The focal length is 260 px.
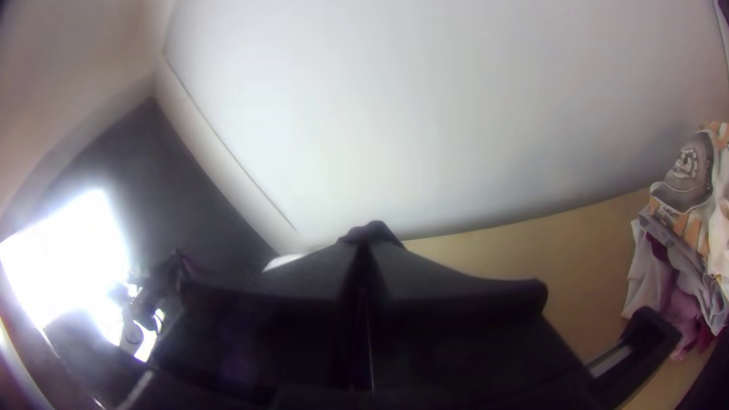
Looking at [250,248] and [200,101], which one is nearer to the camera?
[200,101]

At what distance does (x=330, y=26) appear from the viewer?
552 millimetres

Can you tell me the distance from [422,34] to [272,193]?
1000mm

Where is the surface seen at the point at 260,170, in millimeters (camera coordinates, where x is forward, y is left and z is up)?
(1124, 476, 17)

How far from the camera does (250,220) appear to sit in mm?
1642

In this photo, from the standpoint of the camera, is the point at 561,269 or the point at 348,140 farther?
the point at 348,140

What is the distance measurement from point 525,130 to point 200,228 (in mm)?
1767

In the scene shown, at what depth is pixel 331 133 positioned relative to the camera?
0.771m

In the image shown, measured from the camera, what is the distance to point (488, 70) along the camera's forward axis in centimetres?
45.2

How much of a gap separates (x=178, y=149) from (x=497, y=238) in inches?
70.74

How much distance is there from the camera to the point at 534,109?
1.467 ft

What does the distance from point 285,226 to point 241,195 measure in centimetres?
33.8

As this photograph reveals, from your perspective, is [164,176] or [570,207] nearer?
[570,207]

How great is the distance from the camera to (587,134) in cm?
40.3

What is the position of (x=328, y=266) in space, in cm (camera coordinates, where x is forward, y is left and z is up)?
(6.3, 0.9, -2.3)

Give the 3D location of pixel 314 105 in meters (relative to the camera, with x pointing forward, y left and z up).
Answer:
(0.737, 0.150, 0.200)

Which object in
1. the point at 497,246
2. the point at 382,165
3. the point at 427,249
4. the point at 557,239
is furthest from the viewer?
the point at 382,165

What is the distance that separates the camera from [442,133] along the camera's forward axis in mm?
595

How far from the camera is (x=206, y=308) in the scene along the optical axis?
0.036 meters

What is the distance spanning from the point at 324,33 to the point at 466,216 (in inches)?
24.62

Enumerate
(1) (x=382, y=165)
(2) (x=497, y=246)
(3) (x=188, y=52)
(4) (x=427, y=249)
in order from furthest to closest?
1. (3) (x=188, y=52)
2. (1) (x=382, y=165)
3. (4) (x=427, y=249)
4. (2) (x=497, y=246)

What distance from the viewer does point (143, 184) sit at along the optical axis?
118.3cm

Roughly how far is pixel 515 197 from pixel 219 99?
1.141m
